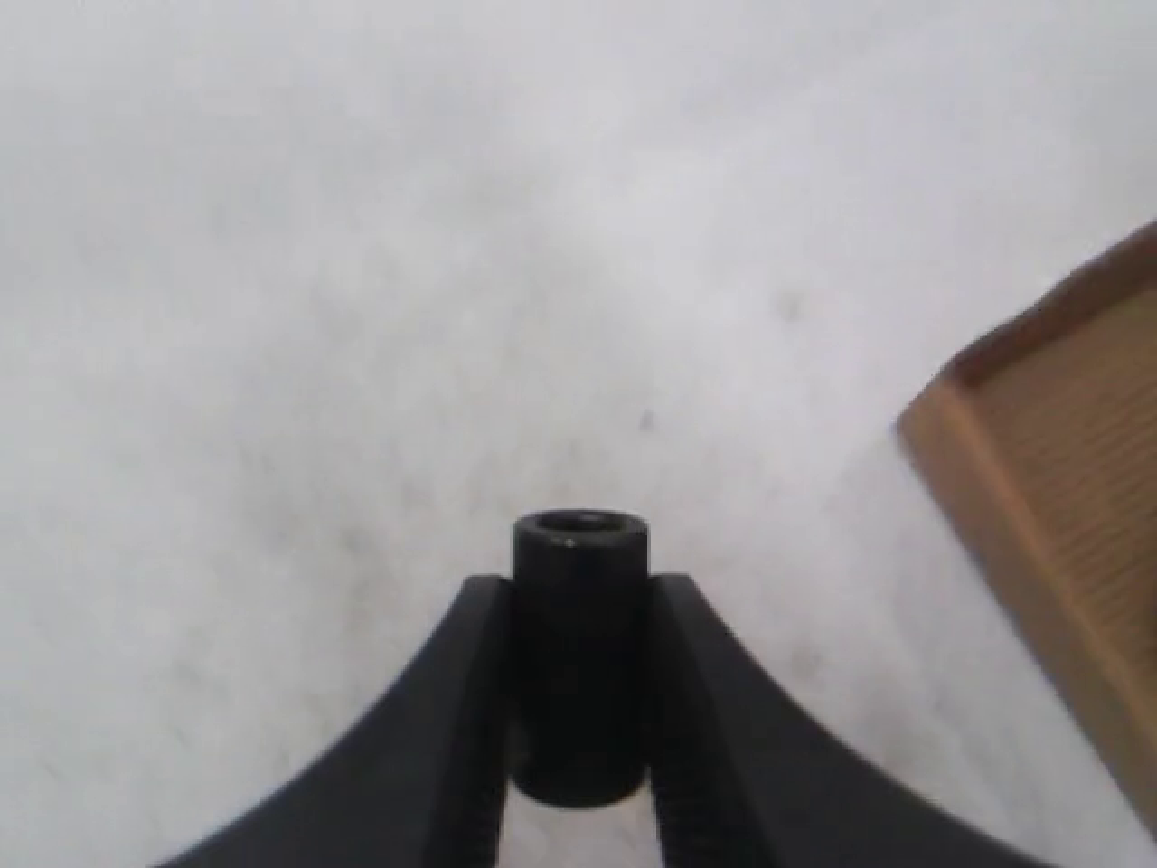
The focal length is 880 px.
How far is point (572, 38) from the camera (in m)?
0.290
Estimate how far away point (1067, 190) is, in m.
0.278
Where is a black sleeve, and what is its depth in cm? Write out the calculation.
Pixel: (579, 671)
Opposite edges: (580, 510), (580, 807)
Apparent size = 807 − 510 = 297 px
Real size ≈ 3.6 cm
Depth = focal length × real size ÷ apparent size = 880 × 3.6 ÷ 297 = 10.7 cm
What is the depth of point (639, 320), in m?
0.276
